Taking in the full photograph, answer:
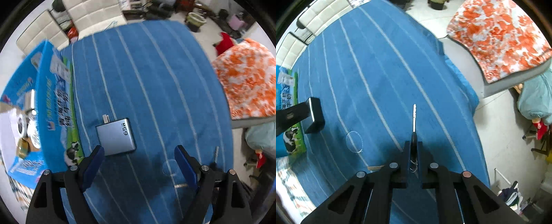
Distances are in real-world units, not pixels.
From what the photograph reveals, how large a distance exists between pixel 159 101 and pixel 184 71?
0.09 meters

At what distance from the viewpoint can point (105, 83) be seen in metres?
0.19

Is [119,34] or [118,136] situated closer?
[118,136]

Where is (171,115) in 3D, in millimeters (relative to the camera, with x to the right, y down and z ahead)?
(60, -4, 183)

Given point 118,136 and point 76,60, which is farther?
point 76,60

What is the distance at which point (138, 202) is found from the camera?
6.65 inches

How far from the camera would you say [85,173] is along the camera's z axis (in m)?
0.07

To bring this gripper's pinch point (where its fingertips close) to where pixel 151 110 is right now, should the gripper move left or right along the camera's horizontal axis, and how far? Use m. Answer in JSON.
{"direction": "right", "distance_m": 0.023}

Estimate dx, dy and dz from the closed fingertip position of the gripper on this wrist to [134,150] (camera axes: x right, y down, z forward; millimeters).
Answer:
(-7, 22, 50)

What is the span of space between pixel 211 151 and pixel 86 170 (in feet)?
0.72

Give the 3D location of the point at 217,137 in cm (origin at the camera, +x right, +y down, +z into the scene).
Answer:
(16.5, 4.2, 17.5)

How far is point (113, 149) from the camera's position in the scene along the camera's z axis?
0.17 metres

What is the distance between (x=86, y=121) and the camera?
0.18 meters

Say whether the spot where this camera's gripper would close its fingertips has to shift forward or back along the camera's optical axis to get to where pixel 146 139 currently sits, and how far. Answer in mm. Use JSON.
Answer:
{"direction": "forward", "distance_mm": 50}

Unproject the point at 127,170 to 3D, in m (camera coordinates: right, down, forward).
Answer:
(-0.021, 0.096, 0.177)

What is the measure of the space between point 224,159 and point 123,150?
0.22 metres

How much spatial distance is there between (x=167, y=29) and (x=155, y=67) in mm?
138

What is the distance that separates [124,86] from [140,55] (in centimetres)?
7.6

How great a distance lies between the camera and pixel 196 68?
0.19m

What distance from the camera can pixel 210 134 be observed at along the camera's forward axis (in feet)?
0.58

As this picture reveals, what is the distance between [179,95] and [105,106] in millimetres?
139

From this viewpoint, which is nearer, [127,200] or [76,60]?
[127,200]

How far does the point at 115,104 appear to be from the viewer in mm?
187

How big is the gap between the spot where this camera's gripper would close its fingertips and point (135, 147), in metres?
0.05

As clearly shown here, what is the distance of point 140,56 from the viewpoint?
0.19 m
